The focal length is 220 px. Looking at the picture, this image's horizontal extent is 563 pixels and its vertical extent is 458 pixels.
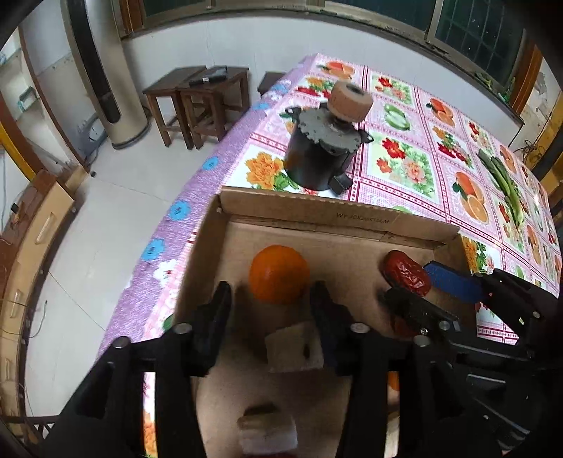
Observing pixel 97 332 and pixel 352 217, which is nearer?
pixel 352 217

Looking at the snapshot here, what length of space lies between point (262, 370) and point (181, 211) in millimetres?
140

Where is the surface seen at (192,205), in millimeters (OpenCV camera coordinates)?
(-68, -22, 178)

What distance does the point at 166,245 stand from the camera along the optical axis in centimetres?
16.0

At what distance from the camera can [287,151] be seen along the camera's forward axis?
7.30 inches

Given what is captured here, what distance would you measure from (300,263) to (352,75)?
42.9 centimetres

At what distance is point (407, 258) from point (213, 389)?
161mm

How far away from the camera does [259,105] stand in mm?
258

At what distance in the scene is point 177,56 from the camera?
1.014 m

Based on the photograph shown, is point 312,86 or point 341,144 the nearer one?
point 341,144

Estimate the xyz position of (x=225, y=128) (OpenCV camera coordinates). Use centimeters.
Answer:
(-28.9, -65.6, 125.8)

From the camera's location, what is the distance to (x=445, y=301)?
138mm

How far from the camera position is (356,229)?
15.7cm

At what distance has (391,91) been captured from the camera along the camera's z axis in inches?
12.64

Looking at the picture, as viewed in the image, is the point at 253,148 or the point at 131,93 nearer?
the point at 253,148

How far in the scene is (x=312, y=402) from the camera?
4.18 inches

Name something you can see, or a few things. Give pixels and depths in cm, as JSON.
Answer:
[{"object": "round orange fruit", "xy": [279, 275], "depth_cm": 11.8}, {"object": "brown cardboard box", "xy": [316, 215], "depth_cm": 14.4}, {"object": "pale foam block", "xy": [293, 349], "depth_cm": 9.6}]

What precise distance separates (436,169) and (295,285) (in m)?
0.263
